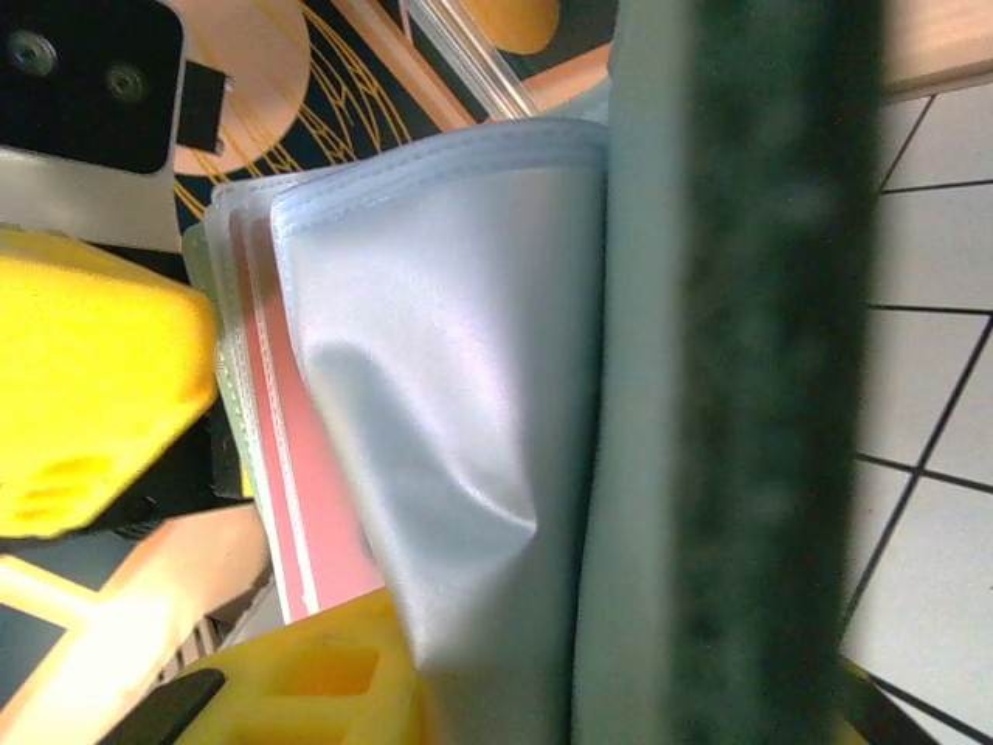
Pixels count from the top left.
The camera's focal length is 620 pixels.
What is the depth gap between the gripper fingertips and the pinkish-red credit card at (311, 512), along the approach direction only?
Approx. 2.0 centimetres
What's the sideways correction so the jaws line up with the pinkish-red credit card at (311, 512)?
Left by 3.6 centimetres
